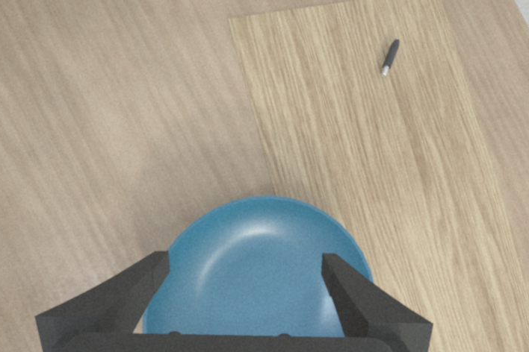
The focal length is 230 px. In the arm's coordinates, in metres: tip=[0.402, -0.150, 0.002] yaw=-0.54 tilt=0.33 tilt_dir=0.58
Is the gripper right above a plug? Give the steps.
Plug: at (390, 57)
Spot straight below the gripper: (238, 237)
Error right in the image ≈ 0.162 m
Error up in the image ≈ 0.193 m
Image right, in the arm's axes = (cos(yaw), sin(yaw)) = (cos(-0.54), sin(-0.54)) = (0.858, -0.514)
Image up, in the arm's axes = (-sin(yaw), cos(yaw)) = (0.514, 0.858)
Move = error right × image right + error up × image up = 0.162 × (0.858, -0.514) + 0.193 × (0.514, 0.858) = (0.238, 0.082) m
New position = tip + move = (0.402, -0.150) + (0.238, 0.082) = (0.640, -0.068) m
Distance to move = √(0.238² + 0.082²) = 0.252 m
Lined up (within 0.02 m)? 0.252 ≥ 0.02, so no
